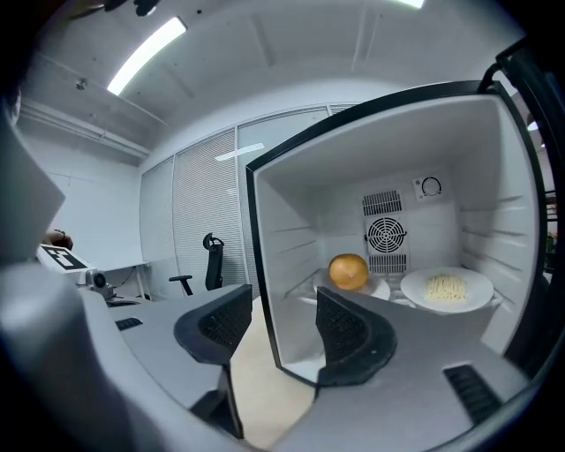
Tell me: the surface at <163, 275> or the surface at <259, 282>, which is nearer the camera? Pretty sure it's the surface at <259, 282>.
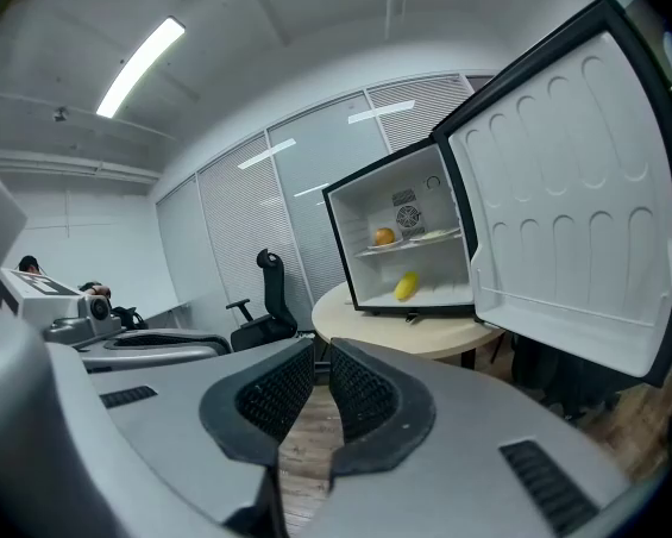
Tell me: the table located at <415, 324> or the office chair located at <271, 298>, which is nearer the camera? Pretty sure it's the table.
